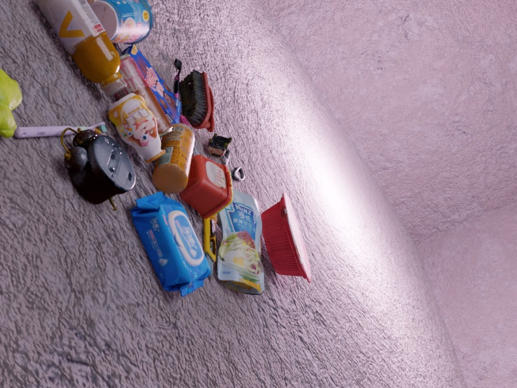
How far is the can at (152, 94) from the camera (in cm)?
99.7
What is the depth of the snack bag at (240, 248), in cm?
106.3
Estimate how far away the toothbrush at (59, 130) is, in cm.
79.5
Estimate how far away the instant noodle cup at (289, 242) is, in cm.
124.4
